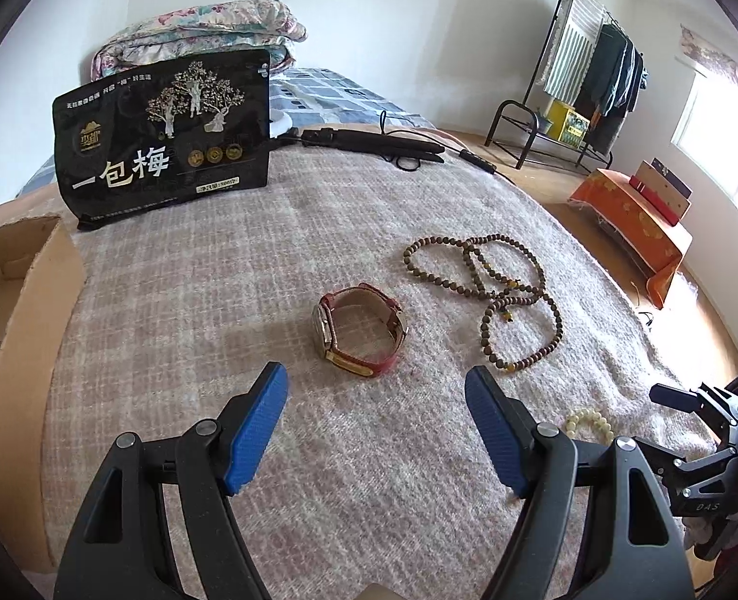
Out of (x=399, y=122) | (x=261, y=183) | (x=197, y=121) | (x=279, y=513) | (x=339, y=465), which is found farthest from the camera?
(x=399, y=122)

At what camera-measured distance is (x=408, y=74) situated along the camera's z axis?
1.347 m

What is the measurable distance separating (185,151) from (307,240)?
0.508ft

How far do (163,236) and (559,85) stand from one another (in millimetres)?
2125

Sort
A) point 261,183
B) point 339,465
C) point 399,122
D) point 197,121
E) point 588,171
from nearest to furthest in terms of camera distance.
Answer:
point 339,465, point 197,121, point 261,183, point 399,122, point 588,171

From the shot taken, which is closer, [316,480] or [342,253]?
[316,480]

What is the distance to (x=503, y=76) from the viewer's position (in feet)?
4.824

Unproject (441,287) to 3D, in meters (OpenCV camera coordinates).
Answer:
(0.058, -0.010, 0.236)

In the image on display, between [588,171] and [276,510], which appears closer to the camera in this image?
[276,510]

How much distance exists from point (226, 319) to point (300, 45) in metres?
1.508

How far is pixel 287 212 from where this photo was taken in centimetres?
26.6

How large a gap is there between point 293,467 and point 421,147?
0.422 m

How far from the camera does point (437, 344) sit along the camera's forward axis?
19.8cm

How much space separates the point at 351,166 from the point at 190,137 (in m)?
0.200

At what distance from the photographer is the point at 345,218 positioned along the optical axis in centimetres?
27.4

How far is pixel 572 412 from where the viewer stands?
17.8cm

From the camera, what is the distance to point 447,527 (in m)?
0.121

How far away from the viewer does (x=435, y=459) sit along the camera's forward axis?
0.148 m

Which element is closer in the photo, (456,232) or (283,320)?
(283,320)

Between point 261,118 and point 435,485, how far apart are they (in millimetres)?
325

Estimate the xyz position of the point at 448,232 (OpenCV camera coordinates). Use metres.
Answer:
(0.079, -0.067, 0.286)

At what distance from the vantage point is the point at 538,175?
61.27 inches

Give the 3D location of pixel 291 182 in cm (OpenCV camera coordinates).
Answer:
(-8.5, -12.8, 30.3)
